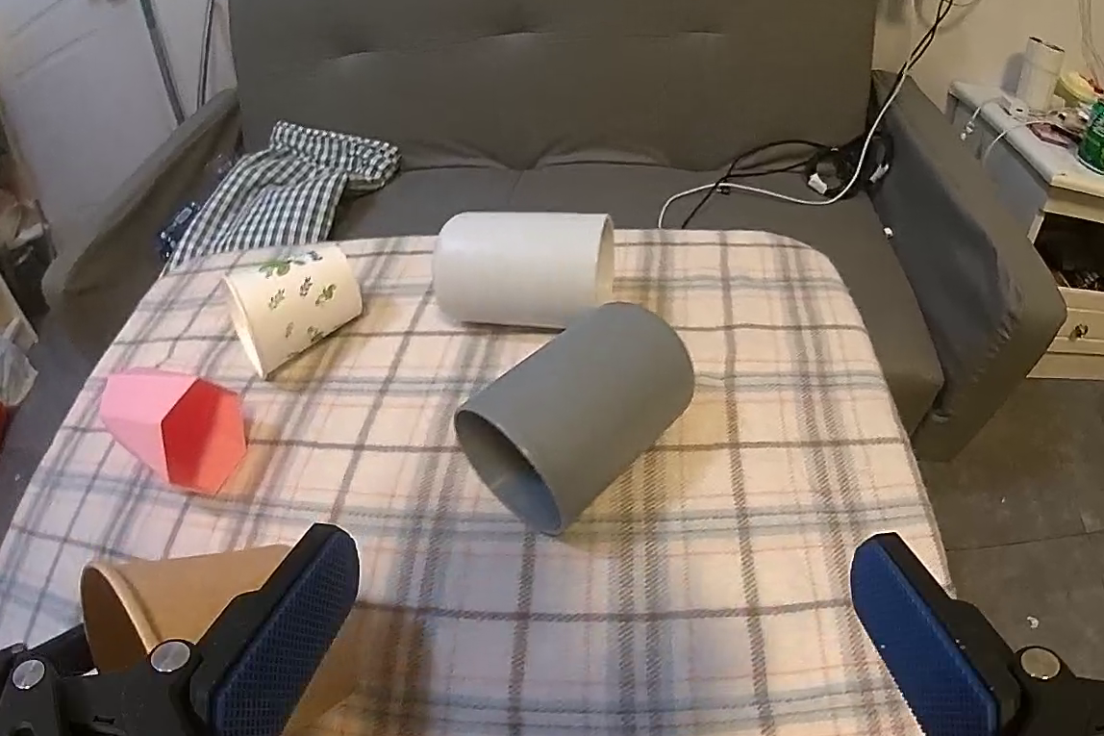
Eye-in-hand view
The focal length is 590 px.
1. With depth measured from the camera, does `depth(the leaf-print cup at (x=289, y=298)) < depth(the nightstand at (x=1086, y=219))` hold?
yes
2. If the leaf-print cup at (x=289, y=298) were shoved to the left across the picture, would it head toward the edge or the middle?
the edge
3. Suppose a gust pushed the nightstand at (x=1086, y=219) leftward in the camera's view. Would that bring it nearer to the grey cylindrical cup at (x=562, y=424) side to side?
yes
4. Suppose a laser rangefinder on the camera measures both. Which reflection returns sooner, the grey cylindrical cup at (x=562, y=424) or the nightstand at (x=1086, y=219)?
the grey cylindrical cup
5. Turning the image 90 degrees clockwise, in which half would the nightstand at (x=1086, y=219) land, bottom or top?
bottom
6. In Hebrew reading order, which of the grey cylindrical cup at (x=562, y=424) or the leaf-print cup at (x=289, y=298) would be read first?
the grey cylindrical cup
